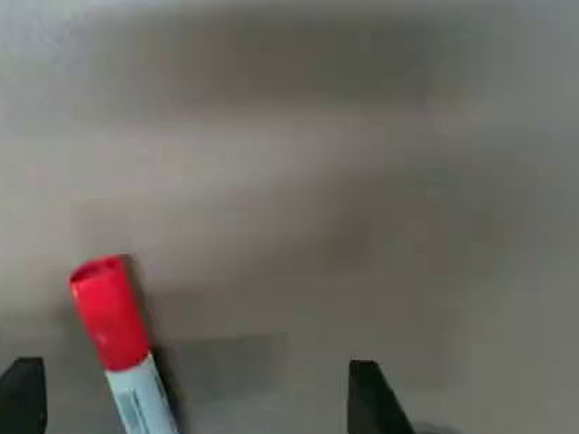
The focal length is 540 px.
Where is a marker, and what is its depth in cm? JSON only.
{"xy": [101, 283], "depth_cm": 14.7}
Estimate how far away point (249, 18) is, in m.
0.143
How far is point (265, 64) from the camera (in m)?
0.146
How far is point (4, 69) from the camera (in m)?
0.146
